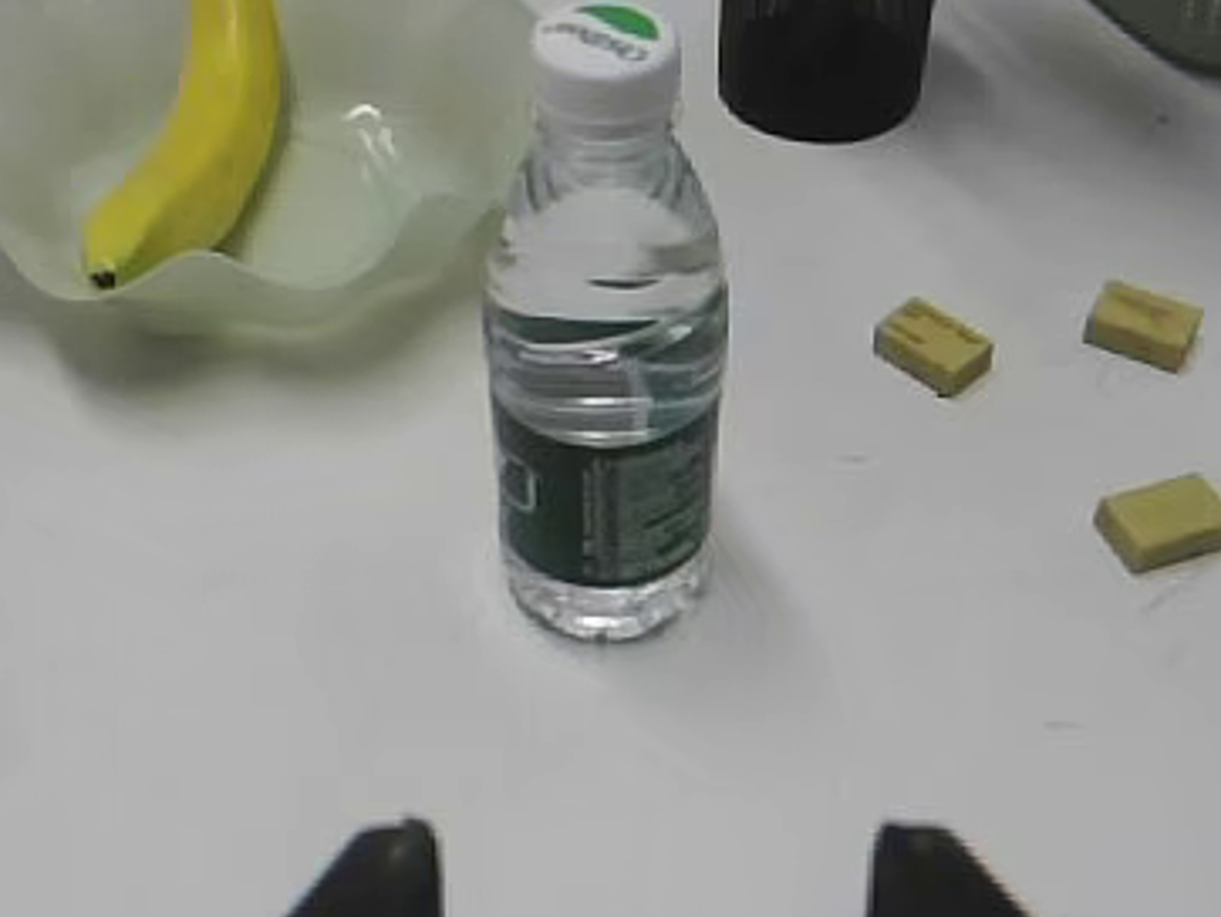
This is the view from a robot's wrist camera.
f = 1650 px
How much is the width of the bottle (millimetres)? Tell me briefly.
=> Close to 57 mm.
